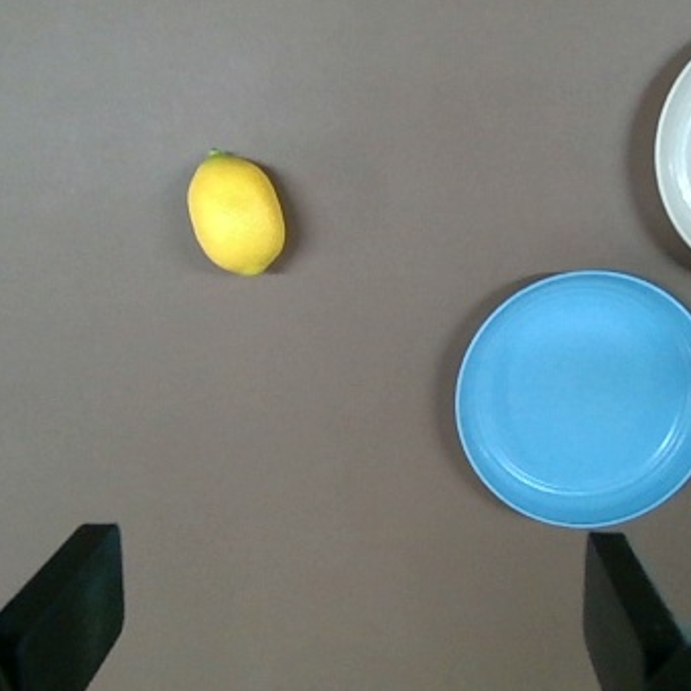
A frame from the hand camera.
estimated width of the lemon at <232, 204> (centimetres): 6
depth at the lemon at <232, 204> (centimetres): 54
